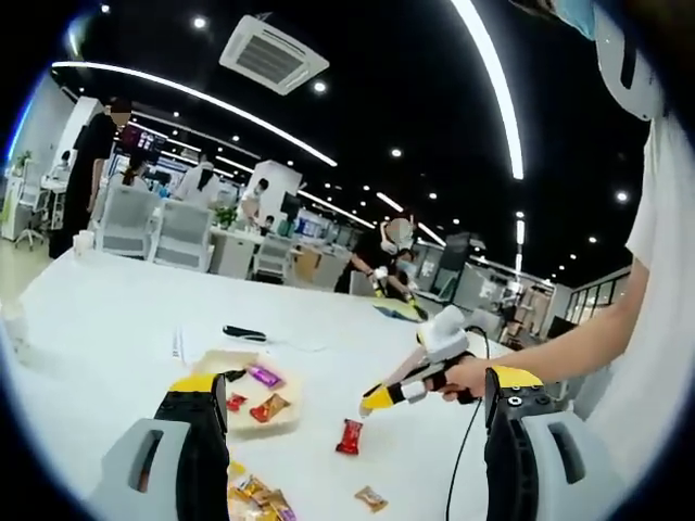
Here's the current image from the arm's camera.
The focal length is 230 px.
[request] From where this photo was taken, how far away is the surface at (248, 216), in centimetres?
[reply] 366.2 cm or so.
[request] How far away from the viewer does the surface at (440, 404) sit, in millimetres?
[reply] Its depth is about 499 mm.
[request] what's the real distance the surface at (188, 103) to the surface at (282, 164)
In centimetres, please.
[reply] It's about 297.3 cm.
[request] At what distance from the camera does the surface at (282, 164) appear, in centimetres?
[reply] It's roughly 531.4 cm from the lens.
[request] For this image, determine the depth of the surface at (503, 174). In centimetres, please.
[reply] About 282.0 cm from the camera.
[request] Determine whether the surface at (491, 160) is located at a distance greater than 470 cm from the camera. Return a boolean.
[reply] False
